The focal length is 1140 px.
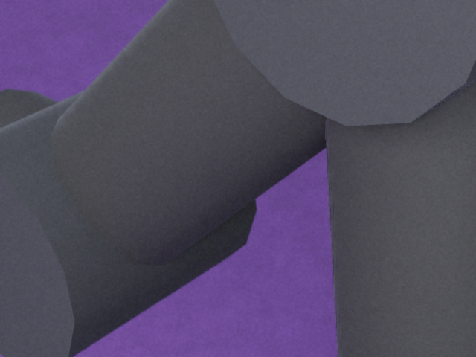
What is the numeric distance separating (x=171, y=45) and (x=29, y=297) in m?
0.146

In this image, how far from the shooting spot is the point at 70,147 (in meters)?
0.475

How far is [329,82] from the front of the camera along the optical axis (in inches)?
13.42

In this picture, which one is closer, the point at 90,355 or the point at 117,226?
the point at 117,226

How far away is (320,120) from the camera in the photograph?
15.50 inches

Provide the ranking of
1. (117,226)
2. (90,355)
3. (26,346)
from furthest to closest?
(90,355)
(26,346)
(117,226)

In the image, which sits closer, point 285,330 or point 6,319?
point 6,319

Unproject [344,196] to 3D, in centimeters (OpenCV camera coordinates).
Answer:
(3.6, 0.6, 38.5)

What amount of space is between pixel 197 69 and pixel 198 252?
149 millimetres

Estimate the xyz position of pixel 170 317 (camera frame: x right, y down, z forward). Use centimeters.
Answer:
(-9.7, 20.1, 165.0)

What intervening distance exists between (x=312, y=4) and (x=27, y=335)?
0.799ft

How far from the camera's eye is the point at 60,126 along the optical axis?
0.493m

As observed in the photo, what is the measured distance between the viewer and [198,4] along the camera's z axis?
39.9cm

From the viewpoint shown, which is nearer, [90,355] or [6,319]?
[6,319]

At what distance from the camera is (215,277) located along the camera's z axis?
1.734 m

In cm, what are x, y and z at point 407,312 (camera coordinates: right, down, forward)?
(5.7, 4.5, 38.3)

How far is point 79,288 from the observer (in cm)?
47.6

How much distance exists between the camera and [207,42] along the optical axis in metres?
0.393

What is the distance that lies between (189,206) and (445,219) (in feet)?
0.401

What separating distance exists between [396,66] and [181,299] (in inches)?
54.60

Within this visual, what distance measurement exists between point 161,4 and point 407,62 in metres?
2.279

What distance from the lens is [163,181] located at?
0.440m

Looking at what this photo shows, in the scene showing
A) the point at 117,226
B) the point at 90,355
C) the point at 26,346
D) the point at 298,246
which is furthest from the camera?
the point at 298,246
